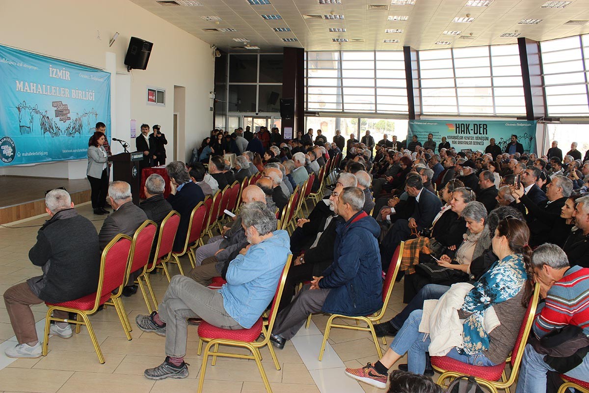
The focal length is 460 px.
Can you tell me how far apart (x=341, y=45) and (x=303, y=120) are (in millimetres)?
3368

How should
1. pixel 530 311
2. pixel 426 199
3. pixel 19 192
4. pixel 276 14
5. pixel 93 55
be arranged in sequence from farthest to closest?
pixel 276 14
pixel 93 55
pixel 19 192
pixel 426 199
pixel 530 311

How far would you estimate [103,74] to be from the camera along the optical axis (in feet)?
33.5

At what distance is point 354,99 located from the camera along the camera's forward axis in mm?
19125

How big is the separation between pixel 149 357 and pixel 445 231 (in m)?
2.80

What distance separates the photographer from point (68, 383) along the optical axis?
9.23 ft

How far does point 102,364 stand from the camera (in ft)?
10.1

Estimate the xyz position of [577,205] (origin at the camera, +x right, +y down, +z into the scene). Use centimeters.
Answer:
(208, 6, 335)

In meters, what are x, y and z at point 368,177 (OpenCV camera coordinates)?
(0.87, -0.22, 5.41)

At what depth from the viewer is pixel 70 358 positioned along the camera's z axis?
3137 mm

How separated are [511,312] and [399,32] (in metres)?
13.6

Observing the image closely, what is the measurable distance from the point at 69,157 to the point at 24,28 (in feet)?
8.25

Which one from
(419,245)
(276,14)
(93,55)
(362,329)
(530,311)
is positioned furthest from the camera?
(276,14)

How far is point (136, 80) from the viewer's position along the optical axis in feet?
39.7

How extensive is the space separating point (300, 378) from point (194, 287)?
0.94 meters

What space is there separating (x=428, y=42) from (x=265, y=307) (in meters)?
15.3

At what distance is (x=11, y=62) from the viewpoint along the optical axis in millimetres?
7508

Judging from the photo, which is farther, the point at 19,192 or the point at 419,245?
the point at 19,192

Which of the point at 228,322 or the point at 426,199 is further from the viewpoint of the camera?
the point at 426,199

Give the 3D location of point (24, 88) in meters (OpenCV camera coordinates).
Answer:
(-4.62, -1.85, 7.81)

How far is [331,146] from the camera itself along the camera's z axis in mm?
14219

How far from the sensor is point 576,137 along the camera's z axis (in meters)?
15.8

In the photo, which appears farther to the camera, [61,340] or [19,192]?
[19,192]
